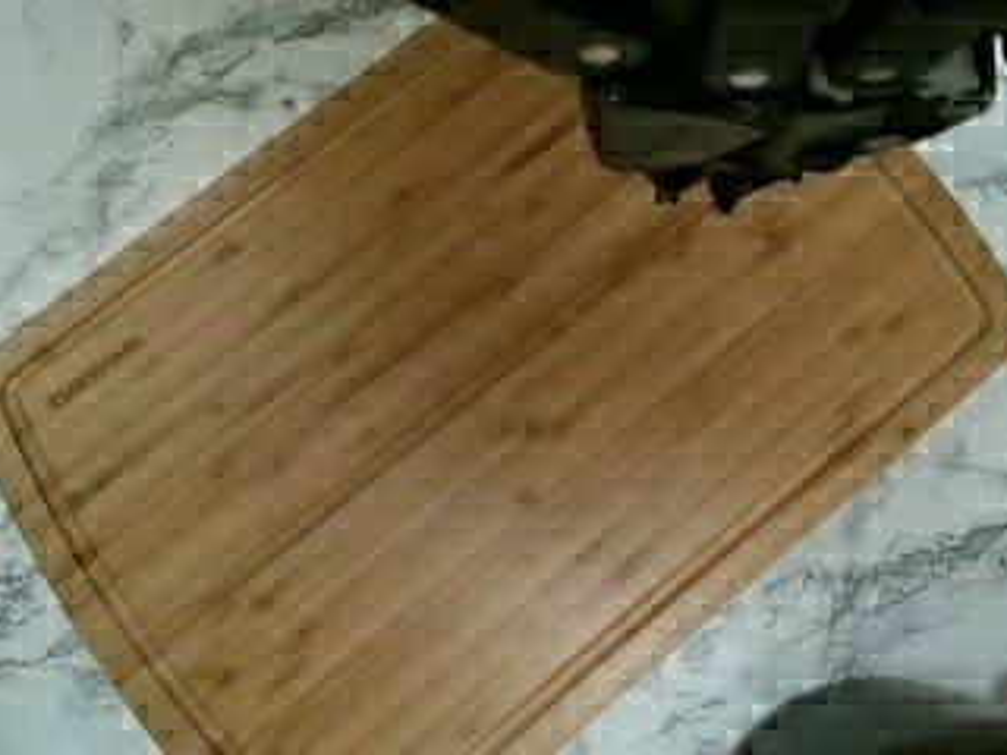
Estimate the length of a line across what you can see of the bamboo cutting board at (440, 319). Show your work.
True size ~ 29.3 cm
Edge pixels: (297, 128), (682, 641)
Size in the image = sqrt((682 - 297)**2 + (641 - 128)**2) = 641 px
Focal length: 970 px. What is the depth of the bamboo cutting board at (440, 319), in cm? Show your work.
Depth = focal length * true size / size in the image = 970 * 29.3 / 641 = 44.3 cm
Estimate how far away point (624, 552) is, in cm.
41.8
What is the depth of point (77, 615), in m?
0.423
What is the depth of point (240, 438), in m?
0.433
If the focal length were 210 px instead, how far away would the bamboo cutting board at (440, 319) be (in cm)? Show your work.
Depth = focal length * true size / size in the image = 210 * 29.3 / 641 = 9.6 cm
